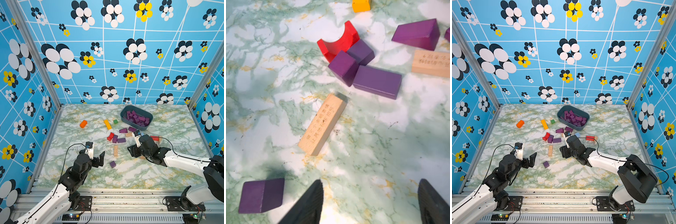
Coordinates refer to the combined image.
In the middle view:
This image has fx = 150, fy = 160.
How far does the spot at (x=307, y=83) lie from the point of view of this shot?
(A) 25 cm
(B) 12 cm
A

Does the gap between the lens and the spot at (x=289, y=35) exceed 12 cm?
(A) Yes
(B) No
A

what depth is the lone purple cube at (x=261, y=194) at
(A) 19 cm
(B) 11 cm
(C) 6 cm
A

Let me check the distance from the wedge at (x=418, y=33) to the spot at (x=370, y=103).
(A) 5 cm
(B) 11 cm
B

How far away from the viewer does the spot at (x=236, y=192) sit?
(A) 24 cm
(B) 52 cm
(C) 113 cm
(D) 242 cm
A

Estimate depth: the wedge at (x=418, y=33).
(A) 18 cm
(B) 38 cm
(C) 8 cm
A

